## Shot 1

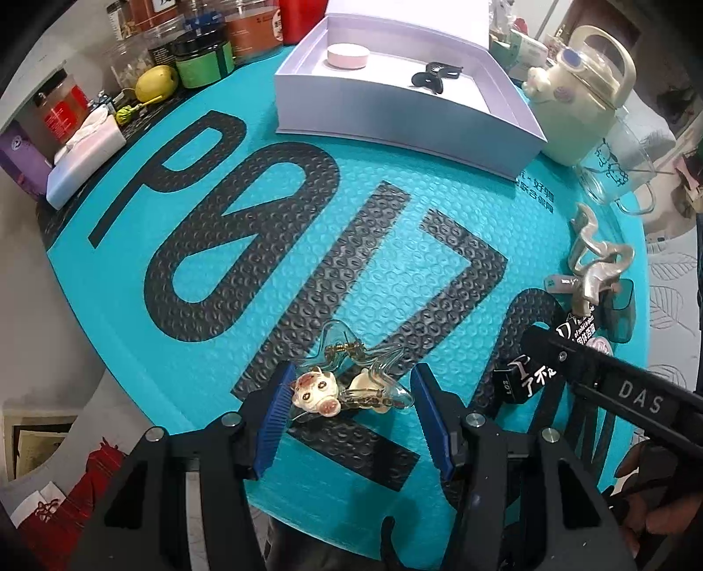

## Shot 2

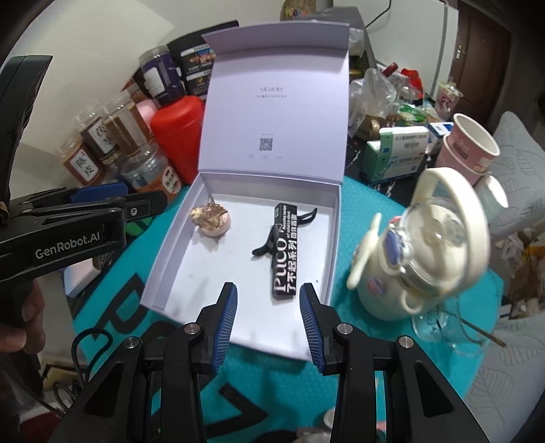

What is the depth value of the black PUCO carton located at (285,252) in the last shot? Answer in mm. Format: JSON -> {"estimate_mm": 257}
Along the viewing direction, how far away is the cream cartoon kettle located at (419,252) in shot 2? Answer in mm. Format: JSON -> {"estimate_mm": 123}
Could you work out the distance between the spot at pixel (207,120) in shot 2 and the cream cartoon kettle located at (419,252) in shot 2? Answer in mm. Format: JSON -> {"estimate_mm": 333}
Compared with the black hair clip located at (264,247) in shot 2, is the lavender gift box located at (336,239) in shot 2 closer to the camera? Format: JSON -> {"estimate": true}
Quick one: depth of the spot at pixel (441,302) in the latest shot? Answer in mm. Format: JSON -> {"estimate_mm": 155}
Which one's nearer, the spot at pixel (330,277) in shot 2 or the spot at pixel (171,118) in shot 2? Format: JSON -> {"estimate": "spot at pixel (330,277) in shot 2"}
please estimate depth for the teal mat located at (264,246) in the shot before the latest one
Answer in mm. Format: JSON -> {"estimate_mm": 161}
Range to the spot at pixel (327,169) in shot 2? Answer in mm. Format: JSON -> {"estimate_mm": 268}
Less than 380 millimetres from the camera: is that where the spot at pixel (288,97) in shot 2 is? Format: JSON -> {"estimate": true}
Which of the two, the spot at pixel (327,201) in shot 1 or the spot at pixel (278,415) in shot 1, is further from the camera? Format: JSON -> {"estimate": "spot at pixel (327,201) in shot 1"}
